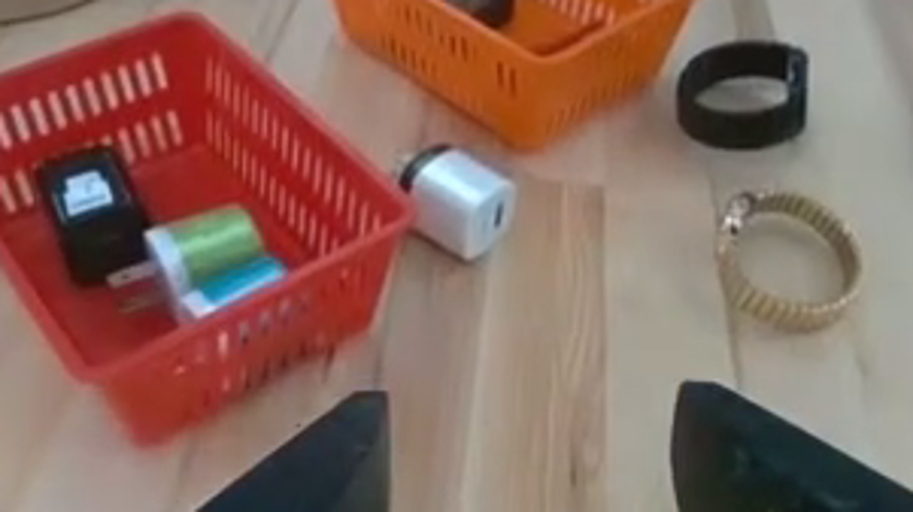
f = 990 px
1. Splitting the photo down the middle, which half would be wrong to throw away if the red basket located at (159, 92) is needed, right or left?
left
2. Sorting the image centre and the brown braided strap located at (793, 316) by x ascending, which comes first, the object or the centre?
the centre
